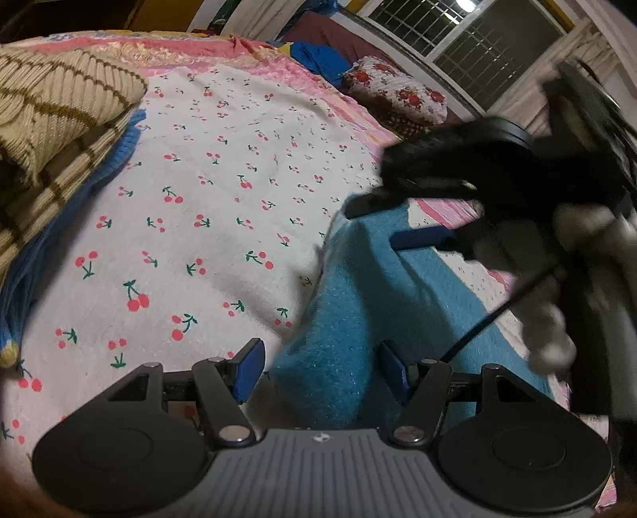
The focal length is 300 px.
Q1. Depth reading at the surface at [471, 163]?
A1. 11.1 cm

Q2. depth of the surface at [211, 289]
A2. 16.4 cm

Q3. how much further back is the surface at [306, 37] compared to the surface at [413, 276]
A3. 127.1 cm

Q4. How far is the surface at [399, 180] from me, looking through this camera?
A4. 14.1 cm

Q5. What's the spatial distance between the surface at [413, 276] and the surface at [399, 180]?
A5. 10.9 cm

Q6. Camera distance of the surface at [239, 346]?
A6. 15.5 cm

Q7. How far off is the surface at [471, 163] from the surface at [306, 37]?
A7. 209.2 cm

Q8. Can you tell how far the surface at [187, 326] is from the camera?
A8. 14.2 cm

